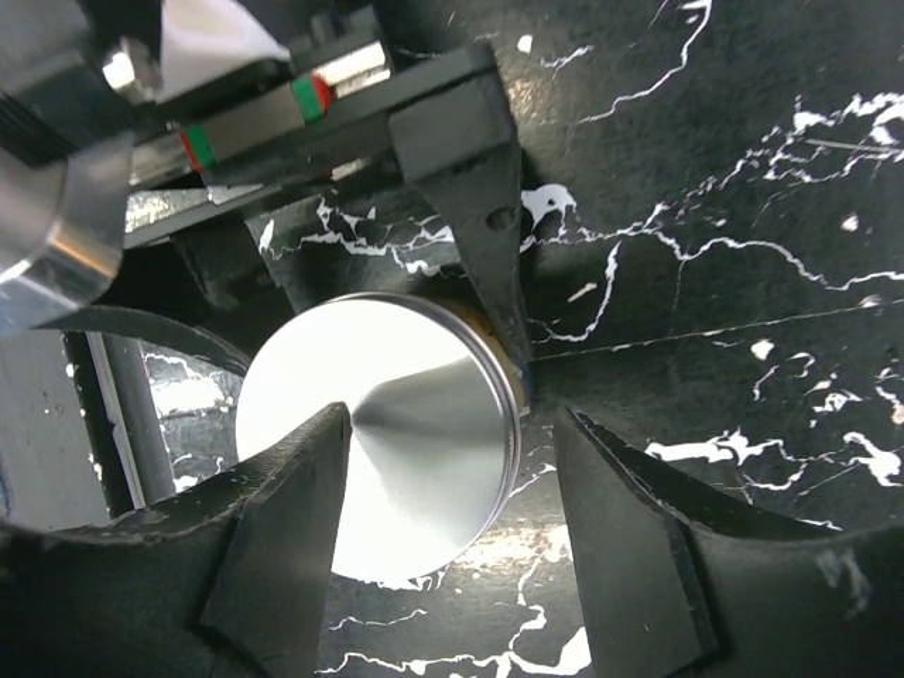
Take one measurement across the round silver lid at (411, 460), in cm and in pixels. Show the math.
True size ≈ 7.9 cm
Edge pixels: (295, 319), (476, 538)
Apparent size = √((476 − 295)² + (538 − 319)²) = 284 px
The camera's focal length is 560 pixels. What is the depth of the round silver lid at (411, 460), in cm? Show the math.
Distance = focal length × true size / apparent size = 560 × 7.9 / 284 = 15.6 cm
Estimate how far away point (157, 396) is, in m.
0.255
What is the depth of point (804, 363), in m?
0.190
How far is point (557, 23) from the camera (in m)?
0.194
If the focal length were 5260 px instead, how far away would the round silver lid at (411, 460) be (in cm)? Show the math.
Distance = focal length × true size / apparent size = 5260 × 7.9 / 284 = 146.3 cm
